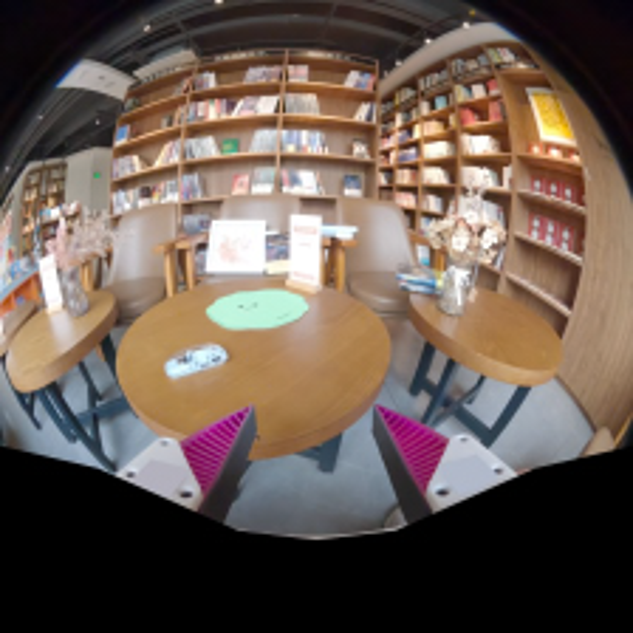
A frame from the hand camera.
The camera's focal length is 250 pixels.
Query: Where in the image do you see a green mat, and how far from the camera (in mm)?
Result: column 258, row 309, 589 mm
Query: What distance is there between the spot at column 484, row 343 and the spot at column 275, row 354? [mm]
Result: 484 mm
